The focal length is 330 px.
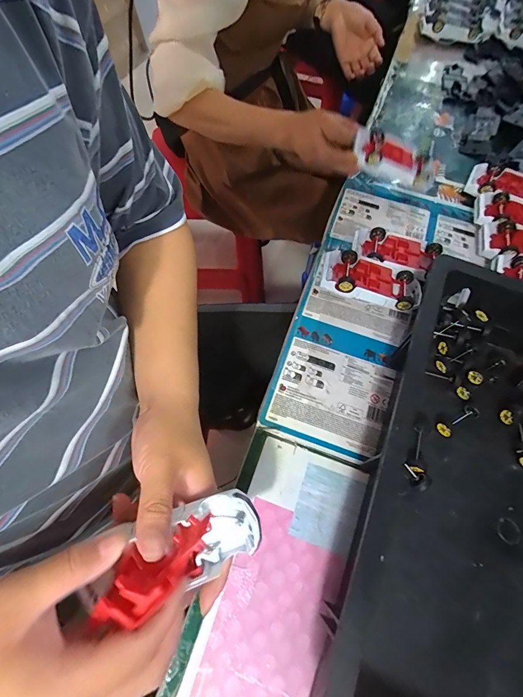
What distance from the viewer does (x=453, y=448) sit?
34.5 centimetres

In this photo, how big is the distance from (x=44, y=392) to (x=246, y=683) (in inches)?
11.00

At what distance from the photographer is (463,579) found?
0.976 feet

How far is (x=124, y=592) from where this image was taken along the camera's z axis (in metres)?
0.199

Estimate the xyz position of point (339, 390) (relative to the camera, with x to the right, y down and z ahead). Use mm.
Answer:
(89, 48, 377)

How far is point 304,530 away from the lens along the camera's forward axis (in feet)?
1.037

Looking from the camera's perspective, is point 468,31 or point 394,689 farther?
point 468,31

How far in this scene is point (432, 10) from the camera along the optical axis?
2.162ft

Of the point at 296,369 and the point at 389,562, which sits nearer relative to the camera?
the point at 389,562

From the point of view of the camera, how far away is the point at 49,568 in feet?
0.635

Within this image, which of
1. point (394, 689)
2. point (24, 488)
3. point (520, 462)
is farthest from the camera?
point (520, 462)

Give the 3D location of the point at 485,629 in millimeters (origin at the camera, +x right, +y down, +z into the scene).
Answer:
(192, 241, 282)

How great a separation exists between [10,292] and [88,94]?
0.491 feet

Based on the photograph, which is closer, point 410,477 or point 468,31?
point 410,477

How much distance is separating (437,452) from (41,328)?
36.7 centimetres

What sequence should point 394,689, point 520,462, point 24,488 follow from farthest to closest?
1. point 520,462
2. point 394,689
3. point 24,488

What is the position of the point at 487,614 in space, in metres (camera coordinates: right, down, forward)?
(0.197, 0.231, 0.287)

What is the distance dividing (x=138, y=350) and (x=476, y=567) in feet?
1.232

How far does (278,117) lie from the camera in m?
0.493

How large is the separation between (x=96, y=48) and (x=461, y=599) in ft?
1.709

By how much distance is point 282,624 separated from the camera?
0.283 metres

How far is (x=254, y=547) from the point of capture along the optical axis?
245mm

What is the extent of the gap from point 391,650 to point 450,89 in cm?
86.3
